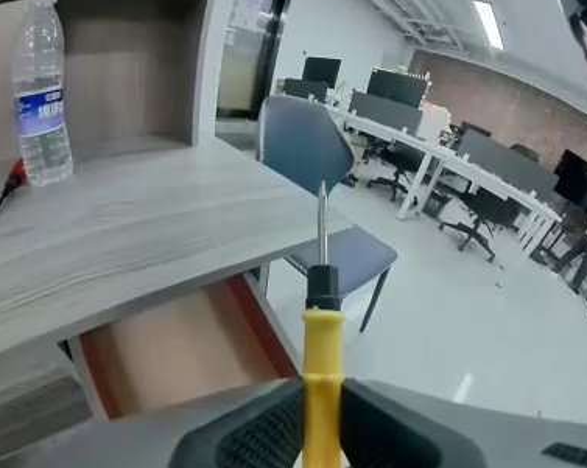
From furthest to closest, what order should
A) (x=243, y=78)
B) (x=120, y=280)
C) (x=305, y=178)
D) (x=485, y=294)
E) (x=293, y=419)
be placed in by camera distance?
(x=243, y=78) → (x=485, y=294) → (x=305, y=178) → (x=120, y=280) → (x=293, y=419)

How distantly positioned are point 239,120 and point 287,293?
2820 millimetres

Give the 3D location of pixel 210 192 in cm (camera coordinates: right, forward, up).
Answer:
(-9.4, 26.7, 4.9)

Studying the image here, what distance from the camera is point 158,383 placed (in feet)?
0.686

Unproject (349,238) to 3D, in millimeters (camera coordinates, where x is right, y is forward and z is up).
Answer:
(205, 846, -15)

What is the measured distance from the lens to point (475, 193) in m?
1.916

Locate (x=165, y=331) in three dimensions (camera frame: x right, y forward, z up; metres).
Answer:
(-0.155, 0.249, -0.112)

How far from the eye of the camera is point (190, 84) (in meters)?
0.363

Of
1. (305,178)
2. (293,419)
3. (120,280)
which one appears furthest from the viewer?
(305,178)

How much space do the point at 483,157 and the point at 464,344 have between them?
1464 millimetres

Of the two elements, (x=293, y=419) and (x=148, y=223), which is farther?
(x=148, y=223)

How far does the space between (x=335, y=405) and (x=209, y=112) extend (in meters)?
0.586

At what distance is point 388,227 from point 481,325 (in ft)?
3.662

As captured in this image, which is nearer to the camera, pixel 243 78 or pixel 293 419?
pixel 293 419

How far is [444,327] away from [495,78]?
182.50 inches

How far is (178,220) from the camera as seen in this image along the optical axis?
208 millimetres

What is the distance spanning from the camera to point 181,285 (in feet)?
0.501

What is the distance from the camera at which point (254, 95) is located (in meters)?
3.124

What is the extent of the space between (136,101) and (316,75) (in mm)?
2953

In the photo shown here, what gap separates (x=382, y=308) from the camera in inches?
45.75

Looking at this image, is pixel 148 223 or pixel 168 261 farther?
pixel 148 223

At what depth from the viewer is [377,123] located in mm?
2150

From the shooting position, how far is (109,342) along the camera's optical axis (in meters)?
0.214
